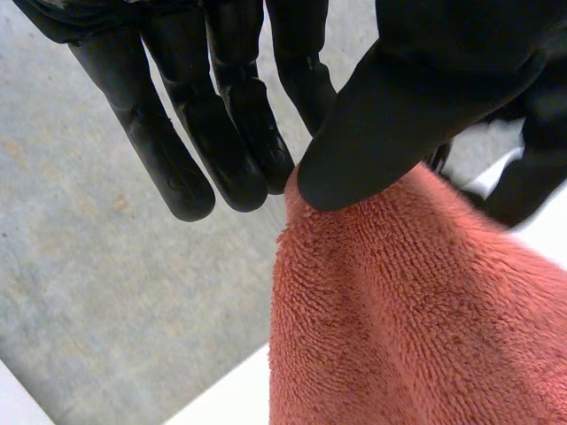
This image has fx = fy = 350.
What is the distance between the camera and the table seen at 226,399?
63.2 centimeters
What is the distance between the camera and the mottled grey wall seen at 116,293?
67.0 centimeters
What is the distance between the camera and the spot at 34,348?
63.3 centimeters
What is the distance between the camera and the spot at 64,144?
65.0 centimeters
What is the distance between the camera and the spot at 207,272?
71.6 centimeters
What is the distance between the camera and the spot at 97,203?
66.3 centimeters
